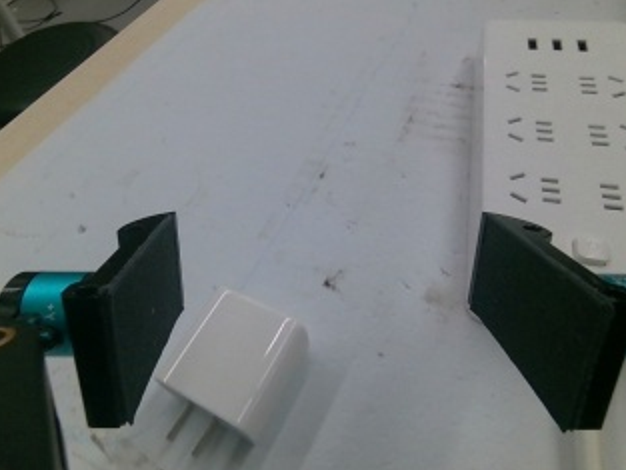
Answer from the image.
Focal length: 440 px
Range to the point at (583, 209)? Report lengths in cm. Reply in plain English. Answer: The point at (583, 209) sits about 20.3 centimeters away.
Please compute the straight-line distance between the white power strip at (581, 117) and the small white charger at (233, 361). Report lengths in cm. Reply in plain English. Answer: About 21.8 centimeters.
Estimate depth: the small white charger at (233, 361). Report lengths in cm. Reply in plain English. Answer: Its depth is about 17.4 centimeters.
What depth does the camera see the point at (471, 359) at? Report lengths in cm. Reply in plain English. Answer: Roughly 19.6 centimeters.
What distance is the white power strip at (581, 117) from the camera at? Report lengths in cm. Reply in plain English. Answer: About 23.8 centimeters from the camera.
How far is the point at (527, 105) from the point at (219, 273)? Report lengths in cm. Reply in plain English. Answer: The distance is about 19.4 centimeters.
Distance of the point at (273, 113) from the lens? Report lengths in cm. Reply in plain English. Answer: Around 30.7 centimeters.
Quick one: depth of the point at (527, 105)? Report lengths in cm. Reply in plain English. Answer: 24.7 centimeters or so.
